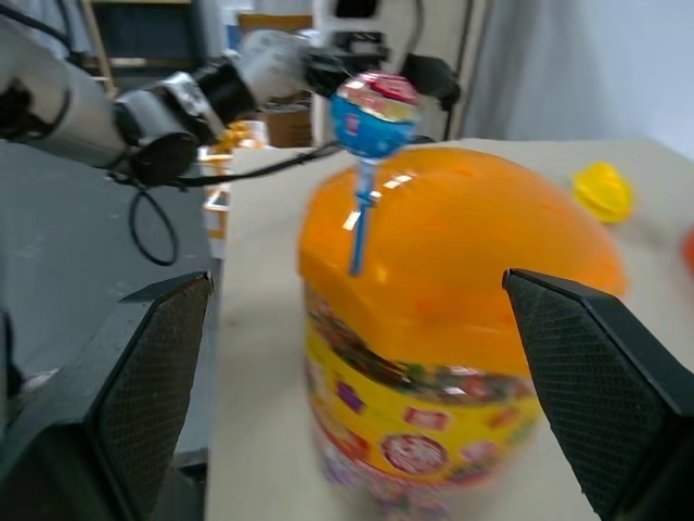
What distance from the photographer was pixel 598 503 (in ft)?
0.222

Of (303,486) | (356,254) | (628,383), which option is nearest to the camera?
(628,383)

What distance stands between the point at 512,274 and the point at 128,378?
0.276 ft

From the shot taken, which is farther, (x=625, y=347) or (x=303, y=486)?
(x=303, y=486)

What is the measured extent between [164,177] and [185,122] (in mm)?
53

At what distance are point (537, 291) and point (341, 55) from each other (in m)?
0.308

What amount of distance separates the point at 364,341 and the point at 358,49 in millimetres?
272

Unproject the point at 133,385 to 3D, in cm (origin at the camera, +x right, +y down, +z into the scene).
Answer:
(-3.1, 1.9, 6.3)

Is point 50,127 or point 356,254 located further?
point 50,127

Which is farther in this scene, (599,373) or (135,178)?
(135,178)

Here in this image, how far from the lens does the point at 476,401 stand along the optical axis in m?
0.169

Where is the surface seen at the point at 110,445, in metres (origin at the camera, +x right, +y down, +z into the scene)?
(-0.031, 0.026, 0.057)

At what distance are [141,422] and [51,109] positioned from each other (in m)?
0.301

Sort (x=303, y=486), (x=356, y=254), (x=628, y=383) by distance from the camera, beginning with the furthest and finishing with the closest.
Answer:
(x=303, y=486) > (x=356, y=254) > (x=628, y=383)

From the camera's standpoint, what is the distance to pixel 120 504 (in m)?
0.060

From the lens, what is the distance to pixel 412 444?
19.1cm

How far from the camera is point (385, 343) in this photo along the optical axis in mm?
154

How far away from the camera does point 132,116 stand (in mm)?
337

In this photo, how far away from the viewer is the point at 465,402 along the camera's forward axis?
6.67 inches

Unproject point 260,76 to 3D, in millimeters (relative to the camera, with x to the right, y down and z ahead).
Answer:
(-67, -154, 363)

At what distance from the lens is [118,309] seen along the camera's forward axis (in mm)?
74

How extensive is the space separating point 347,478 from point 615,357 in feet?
0.720

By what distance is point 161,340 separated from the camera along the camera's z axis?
0.239 ft
